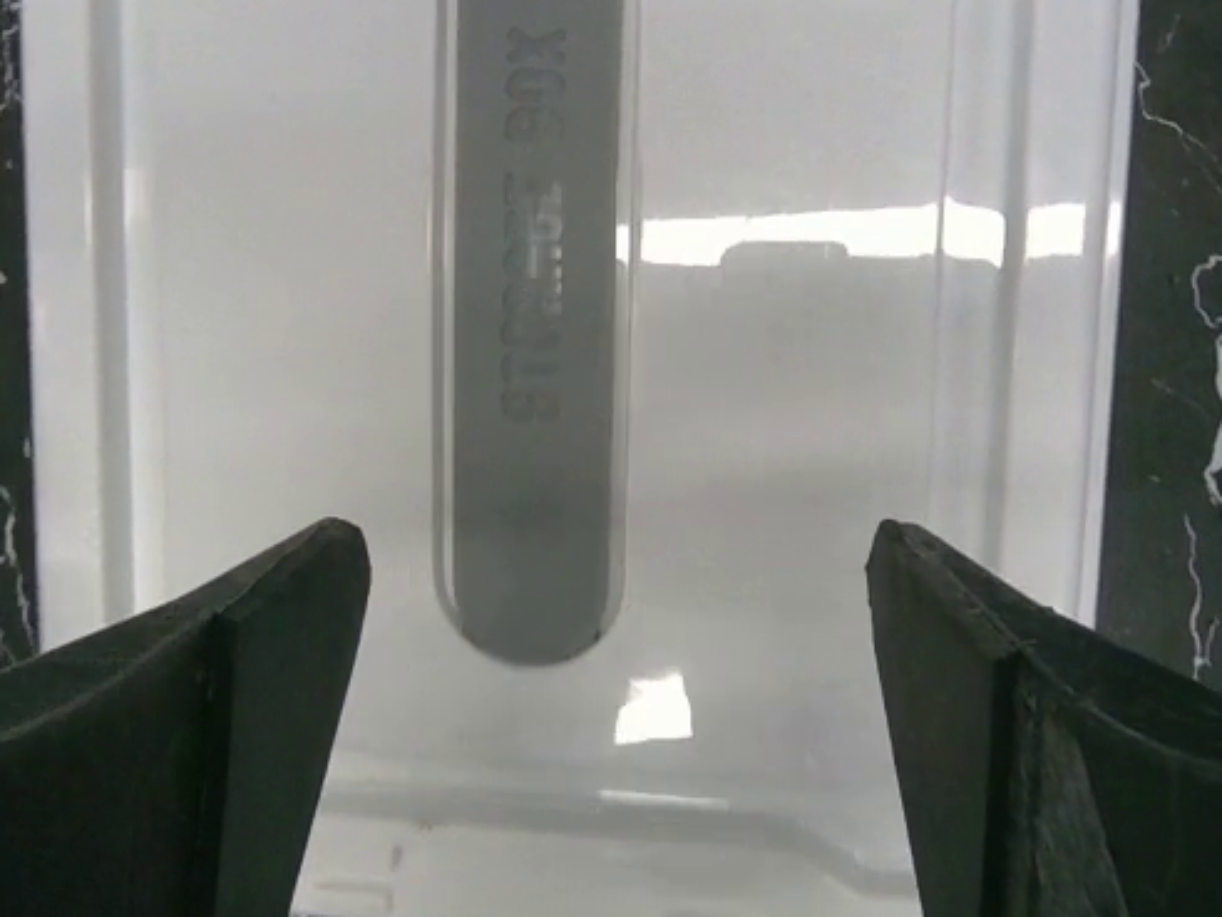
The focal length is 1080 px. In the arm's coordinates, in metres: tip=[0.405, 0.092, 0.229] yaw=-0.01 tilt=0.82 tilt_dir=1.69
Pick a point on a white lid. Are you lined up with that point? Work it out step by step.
White lid: pixel (632, 793)
Where the gripper would land, going straight down: (661, 494)
Offset right in the image ≈ -0.006 m
Offset up in the image ≈ -0.060 m
Image right, in the arm's axes = (cos(yaw), sin(yaw)) = (cos(-0.01), sin(-0.01)) = (1.000, -0.010)
Image up, in the arm's axes = (-sin(yaw), cos(yaw)) = (0.010, 1.000)
Move = offset right · image right + offset up · image up = -0.006 · (1.000, -0.010) + (-0.060) · (0.010, 1.000) = (-0.007, -0.060) m
Goal = tip + move = (0.405, 0.092) + (-0.007, -0.060) = (0.398, 0.032) m
Length of the move = √((-0.007)² + (-0.060)²) = 0.060 m
Lined up (within 0.02 m)? 0.060 ≥ 0.02, so no
